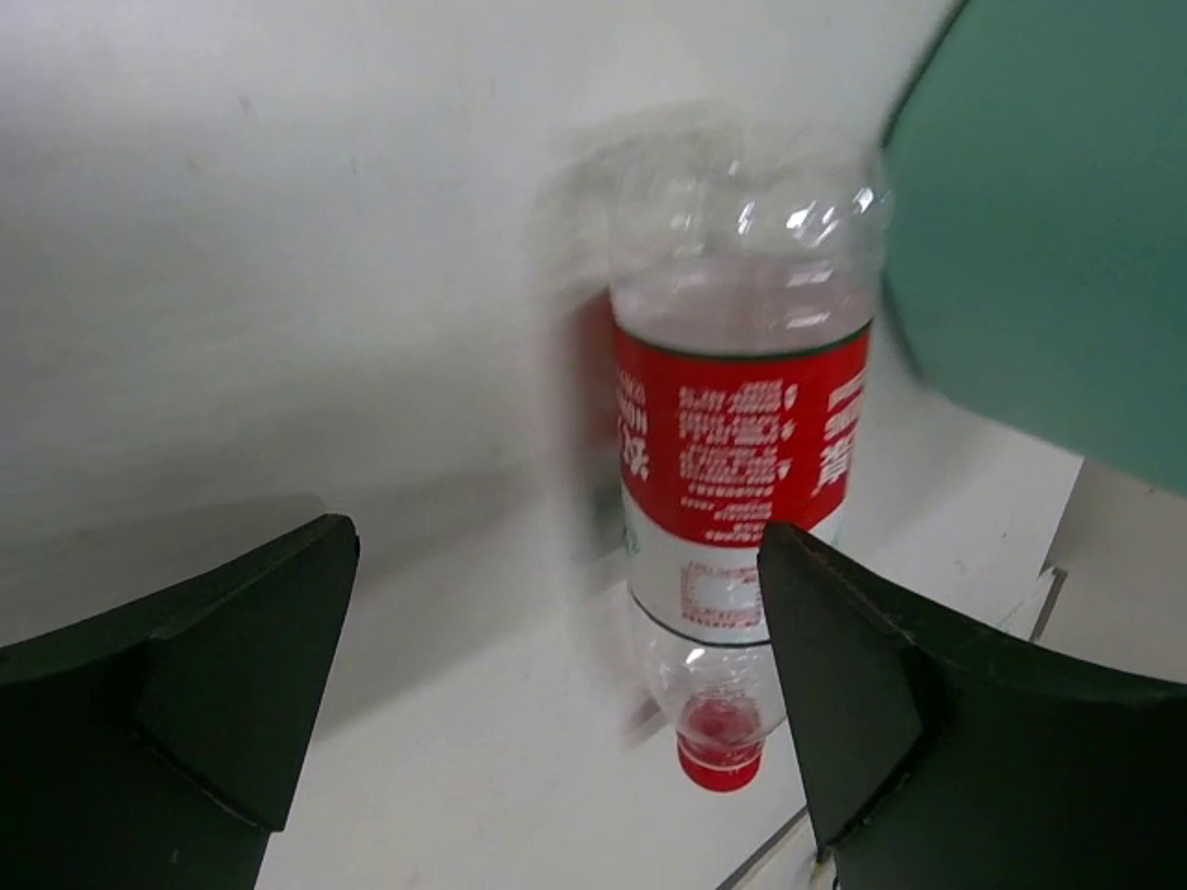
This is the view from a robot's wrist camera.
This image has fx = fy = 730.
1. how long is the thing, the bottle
~22.1 centimeters
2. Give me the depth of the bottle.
~15.1 centimeters
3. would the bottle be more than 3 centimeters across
yep
